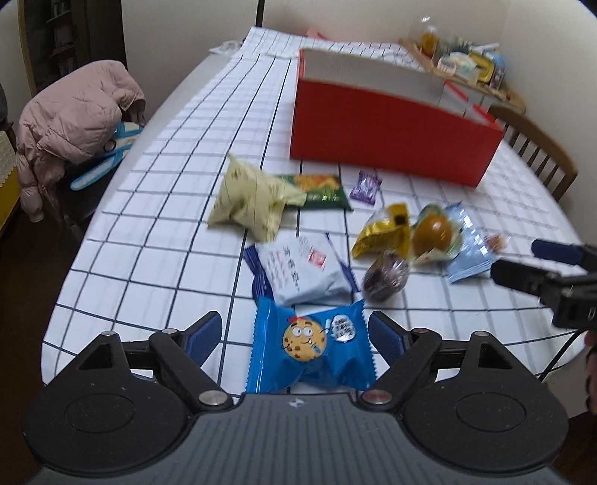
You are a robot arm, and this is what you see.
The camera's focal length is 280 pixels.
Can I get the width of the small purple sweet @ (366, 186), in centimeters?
2.8
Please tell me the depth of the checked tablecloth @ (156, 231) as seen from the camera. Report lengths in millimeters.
244
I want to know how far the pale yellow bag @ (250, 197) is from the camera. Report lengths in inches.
9.2
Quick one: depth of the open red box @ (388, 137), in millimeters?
301
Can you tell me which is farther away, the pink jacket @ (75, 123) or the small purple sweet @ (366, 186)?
pink jacket
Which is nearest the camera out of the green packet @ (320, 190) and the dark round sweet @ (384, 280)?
dark round sweet
